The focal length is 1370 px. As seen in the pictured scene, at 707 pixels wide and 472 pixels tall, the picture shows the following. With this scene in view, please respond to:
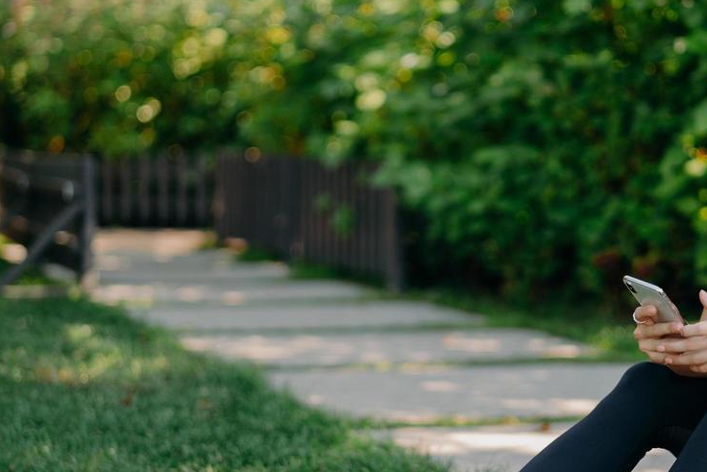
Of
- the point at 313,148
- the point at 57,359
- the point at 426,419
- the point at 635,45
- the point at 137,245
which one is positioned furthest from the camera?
the point at 137,245

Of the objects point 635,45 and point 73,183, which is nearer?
point 635,45

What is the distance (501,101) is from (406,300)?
154 cm

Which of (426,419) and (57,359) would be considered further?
(57,359)

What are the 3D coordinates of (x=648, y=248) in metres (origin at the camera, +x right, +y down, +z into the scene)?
(1.53, 0.06, 7.01)

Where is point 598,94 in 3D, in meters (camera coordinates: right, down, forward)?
(1.26, -0.72, 6.96)

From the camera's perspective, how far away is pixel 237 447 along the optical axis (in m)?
4.10

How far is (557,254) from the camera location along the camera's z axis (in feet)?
26.0

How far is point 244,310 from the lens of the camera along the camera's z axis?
7964 mm

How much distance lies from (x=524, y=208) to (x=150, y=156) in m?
7.47

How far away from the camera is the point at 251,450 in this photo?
4.05 meters

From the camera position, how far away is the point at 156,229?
14.6 meters

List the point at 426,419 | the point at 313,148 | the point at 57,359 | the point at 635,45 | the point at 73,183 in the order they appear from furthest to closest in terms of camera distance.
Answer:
the point at 313,148, the point at 73,183, the point at 635,45, the point at 57,359, the point at 426,419

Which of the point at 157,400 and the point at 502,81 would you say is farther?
the point at 502,81

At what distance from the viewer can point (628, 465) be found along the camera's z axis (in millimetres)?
2714

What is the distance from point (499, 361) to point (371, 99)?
275 centimetres

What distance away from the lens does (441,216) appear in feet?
26.6

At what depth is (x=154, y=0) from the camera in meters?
14.5

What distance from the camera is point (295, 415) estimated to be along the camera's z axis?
4.52m

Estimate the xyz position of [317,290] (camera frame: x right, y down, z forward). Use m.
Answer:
(-0.24, 0.36, 9.10)

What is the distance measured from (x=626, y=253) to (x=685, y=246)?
32cm

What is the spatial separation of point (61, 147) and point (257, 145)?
2.75 m

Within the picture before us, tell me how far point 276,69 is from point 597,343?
5696 millimetres
